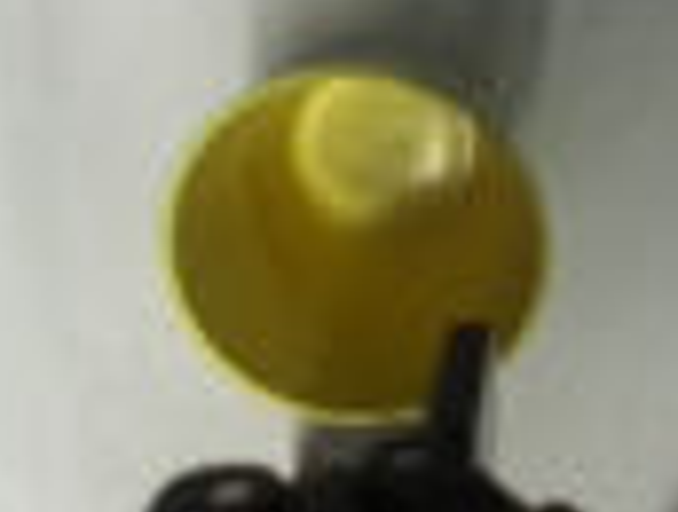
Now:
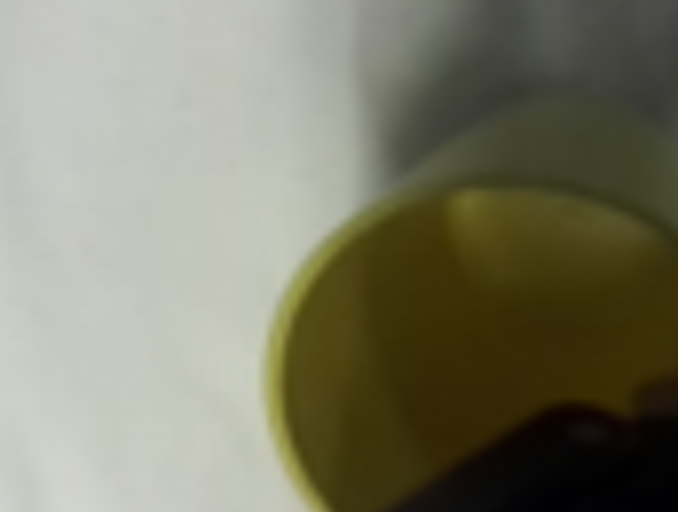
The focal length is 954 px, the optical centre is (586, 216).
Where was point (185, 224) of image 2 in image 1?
[51, 198]
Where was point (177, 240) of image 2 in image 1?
[45, 212]
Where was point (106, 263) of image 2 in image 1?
out of view
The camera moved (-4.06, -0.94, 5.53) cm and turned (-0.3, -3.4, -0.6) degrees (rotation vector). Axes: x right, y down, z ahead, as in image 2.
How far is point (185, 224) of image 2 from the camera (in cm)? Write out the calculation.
Match in image 1: (51, 198)
Lens distortion: small
Corrected for the turn = (51, 198) rotated by (0.3, 3.4, 0.6) degrees = (123, 188)
Shift in x = 123 - 185 = -62 px
Pixels from centre = 123 - 586 = -463 px
Depth = (focal length * move right - pixels from centre * move ahead) / shift = (954 * (-4.06) - (-463) * 5.53) / (-62) = (-3873.24 - (-2560.39)) / (-62) = -1312.85 / (-62) = 21.2 cm
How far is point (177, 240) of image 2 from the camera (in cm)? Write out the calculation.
Match in image 1: (45, 212)
Lens distortion: small
Corrected for the turn = (45, 212) rotated by (0.3, 3.4, 0.6) degrees = (118, 202)
Shift in x = 118 - 177 = -59 px
Pixels from centre = 118 - 586 = -468 px
Depth = (focal length * move right - pixels from centre * move ahead) / shift = (954 * (-4.06) - (-468) * 5.53) / (-59) = (-3873.24 - (-2588.04)) / (-59) = -1285.2 / (-59) = 21.8 cm
